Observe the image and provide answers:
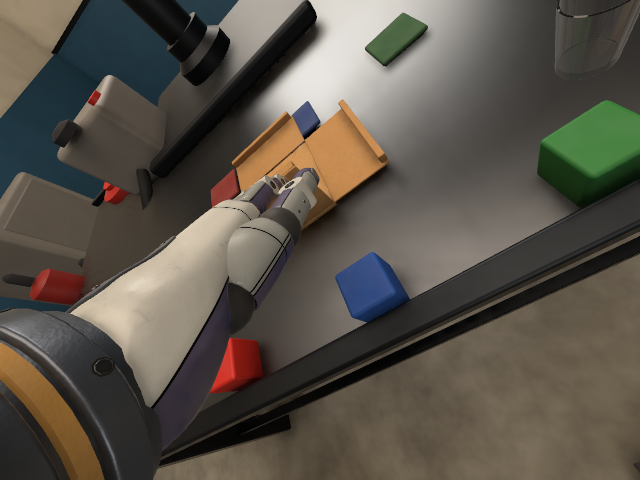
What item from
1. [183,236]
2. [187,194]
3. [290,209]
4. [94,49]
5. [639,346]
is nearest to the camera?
[183,236]

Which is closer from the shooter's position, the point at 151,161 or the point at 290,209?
the point at 290,209

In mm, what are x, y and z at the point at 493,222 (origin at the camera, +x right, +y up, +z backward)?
(168, 17, -255)

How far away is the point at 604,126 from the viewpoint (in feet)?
0.627

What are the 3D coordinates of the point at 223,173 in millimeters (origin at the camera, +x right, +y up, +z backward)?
(-223, 153, -608)

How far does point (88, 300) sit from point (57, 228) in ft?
6.521

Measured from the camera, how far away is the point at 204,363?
2.90 inches

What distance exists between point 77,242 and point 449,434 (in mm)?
2040

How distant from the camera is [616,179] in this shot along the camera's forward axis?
19.6 centimetres

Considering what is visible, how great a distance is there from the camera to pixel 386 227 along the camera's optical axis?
31.8 cm

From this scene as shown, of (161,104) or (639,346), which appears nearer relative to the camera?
(639,346)

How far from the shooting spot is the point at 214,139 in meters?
0.709

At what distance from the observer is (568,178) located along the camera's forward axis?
208mm

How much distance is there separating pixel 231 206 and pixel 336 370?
21.0cm

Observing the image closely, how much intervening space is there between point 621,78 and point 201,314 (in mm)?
387

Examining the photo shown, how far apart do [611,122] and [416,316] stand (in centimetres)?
20.3

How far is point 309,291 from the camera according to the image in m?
0.348

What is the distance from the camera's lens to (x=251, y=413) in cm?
30.4

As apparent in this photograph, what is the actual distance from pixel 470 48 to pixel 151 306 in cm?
45.5

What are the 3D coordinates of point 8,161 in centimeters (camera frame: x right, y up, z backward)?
(-272.5, 68.7, -230.3)

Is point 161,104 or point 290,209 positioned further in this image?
point 161,104

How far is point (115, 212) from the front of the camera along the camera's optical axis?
0.978 m

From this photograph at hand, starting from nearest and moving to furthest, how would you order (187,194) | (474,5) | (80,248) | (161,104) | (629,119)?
1. (629,119)
2. (474,5)
3. (187,194)
4. (161,104)
5. (80,248)
